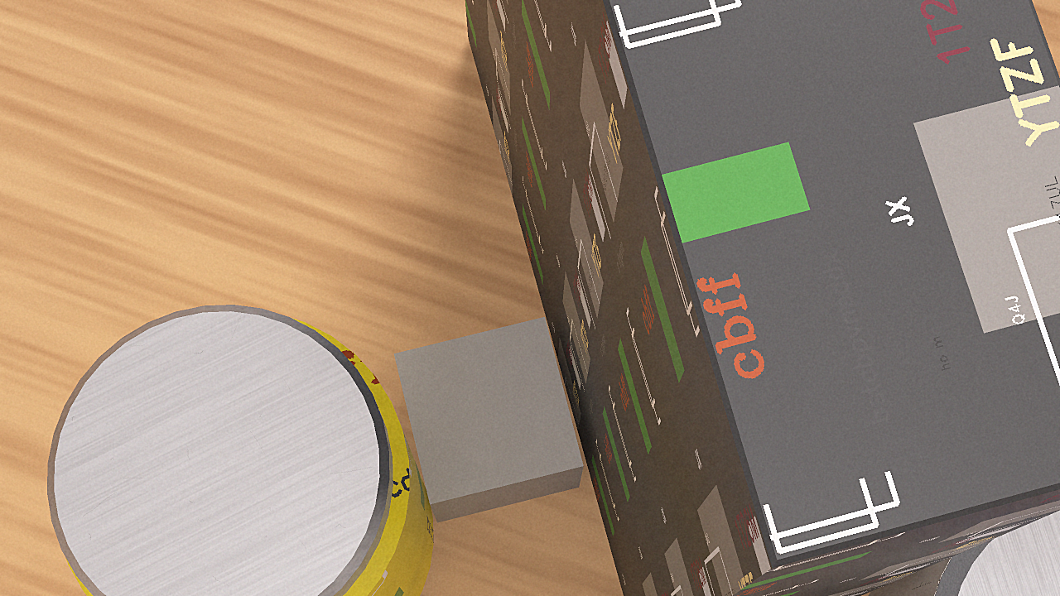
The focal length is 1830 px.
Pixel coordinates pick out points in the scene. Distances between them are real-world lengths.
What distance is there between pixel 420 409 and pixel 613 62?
0.235 meters

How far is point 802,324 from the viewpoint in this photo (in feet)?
0.815

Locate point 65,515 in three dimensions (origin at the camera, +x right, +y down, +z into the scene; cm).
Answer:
(-9.8, 4.6, 38.7)

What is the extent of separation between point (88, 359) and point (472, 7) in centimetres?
15.3

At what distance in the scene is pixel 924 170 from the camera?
25.4 cm

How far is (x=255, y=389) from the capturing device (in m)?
0.393

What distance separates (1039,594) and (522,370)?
15.0 centimetres

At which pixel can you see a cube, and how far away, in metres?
(489, 420), 0.488 metres

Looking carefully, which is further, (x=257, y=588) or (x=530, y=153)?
(x=530, y=153)

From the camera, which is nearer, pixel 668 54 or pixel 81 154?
pixel 668 54

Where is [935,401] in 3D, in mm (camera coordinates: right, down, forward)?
(55, 14, 246)

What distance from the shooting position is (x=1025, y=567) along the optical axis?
16.20 inches

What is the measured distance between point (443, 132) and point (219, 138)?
68 millimetres

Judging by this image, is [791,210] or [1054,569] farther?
[1054,569]

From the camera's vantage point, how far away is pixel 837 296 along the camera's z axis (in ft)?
0.818

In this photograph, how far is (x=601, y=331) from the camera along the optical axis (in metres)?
0.385

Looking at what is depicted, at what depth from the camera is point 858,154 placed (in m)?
0.254

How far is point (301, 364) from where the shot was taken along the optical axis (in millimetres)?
395
